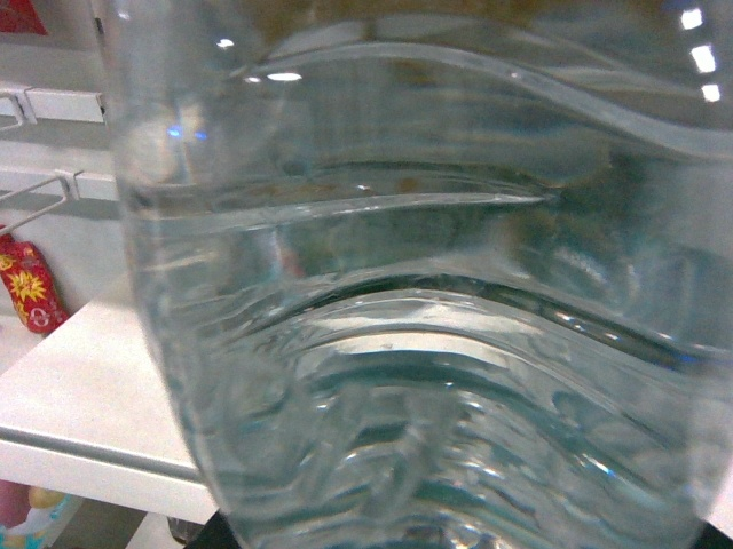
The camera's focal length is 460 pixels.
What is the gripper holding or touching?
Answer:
It seems to be holding the clear ribbed object, though the contact is hard to see.
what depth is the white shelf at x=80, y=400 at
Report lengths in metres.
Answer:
0.324 meters
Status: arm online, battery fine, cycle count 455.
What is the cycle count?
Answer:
455 cycles
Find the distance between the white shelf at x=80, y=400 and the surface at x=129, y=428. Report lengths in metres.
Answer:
0.051 meters
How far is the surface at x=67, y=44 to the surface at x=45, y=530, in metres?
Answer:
0.512 meters
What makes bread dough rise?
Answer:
Gas produced by yeast
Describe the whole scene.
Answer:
A large transparent object with wavy ridges is very close to the camera and covers most of the view. Behind it on the left are white shelves, white metal hooks or brackets, and a red packet with a yellow flower-like design. Part of a pink and yellow item shows at the lower left.
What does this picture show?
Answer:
A clear, ribbed plastic or glass object fills most of the view, with white shelves behind it.
